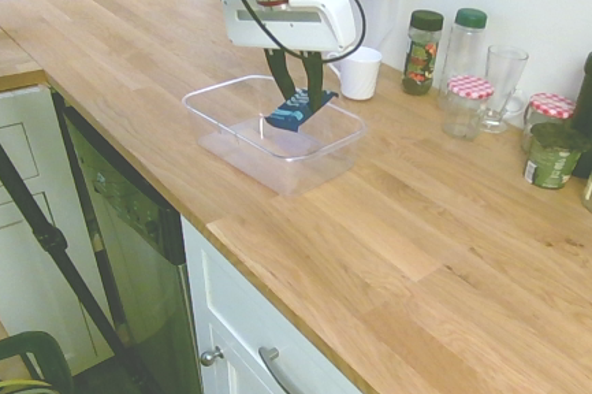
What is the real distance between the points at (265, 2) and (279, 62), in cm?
9.5
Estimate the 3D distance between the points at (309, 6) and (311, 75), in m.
0.103
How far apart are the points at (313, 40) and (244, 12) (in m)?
0.115
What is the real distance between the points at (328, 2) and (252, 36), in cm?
15.1
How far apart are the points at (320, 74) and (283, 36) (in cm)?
7.5
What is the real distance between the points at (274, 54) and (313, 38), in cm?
8.5
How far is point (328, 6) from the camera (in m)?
0.656
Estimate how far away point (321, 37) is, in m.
0.696
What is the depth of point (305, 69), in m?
0.751
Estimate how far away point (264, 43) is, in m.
0.749
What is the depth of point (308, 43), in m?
0.712
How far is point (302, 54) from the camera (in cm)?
73.7
